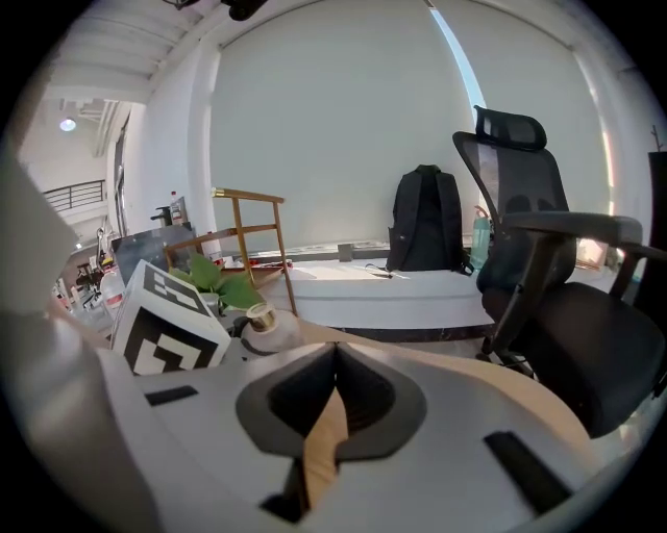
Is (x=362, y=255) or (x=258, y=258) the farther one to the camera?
(x=258, y=258)

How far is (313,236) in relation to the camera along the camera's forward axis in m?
0.93

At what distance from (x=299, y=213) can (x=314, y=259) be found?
0.32 metres

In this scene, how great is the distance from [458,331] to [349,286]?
2.102 feet

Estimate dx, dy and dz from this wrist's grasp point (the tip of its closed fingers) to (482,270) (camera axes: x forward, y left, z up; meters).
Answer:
(0.294, -0.477, 0.041)

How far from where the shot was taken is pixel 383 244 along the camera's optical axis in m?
0.93

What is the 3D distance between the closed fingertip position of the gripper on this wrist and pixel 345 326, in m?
0.76

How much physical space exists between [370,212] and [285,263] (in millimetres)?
530

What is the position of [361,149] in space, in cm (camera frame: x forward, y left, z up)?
(71.6, -13.4, 62.0)

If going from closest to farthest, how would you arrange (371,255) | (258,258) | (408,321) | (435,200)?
(435,200) → (408,321) → (371,255) → (258,258)

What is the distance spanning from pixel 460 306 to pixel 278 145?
1.32 meters

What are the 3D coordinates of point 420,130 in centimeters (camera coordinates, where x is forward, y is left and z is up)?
(61.4, -44.4, 71.3)

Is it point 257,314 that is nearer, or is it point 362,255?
point 257,314

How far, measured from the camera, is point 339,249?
96.4 cm

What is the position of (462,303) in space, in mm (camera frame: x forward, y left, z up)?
(629, -607, -178)

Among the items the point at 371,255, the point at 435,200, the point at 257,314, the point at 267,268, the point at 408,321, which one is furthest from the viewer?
the point at 371,255

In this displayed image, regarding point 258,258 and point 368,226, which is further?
point 258,258

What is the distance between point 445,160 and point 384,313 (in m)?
0.87

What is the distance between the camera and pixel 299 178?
825 millimetres

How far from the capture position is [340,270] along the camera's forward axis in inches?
33.20

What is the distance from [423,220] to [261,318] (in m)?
0.72

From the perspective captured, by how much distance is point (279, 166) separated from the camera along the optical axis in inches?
32.14

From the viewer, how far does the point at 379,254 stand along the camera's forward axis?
94.8 centimetres

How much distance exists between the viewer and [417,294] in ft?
2.18

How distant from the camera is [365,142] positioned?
69.8 cm

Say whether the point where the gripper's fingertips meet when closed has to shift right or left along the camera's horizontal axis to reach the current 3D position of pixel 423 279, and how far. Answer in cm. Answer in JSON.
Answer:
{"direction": "right", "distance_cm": 39.3}

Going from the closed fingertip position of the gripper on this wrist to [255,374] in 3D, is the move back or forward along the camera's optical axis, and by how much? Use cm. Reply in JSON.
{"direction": "back", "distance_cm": 4.9}
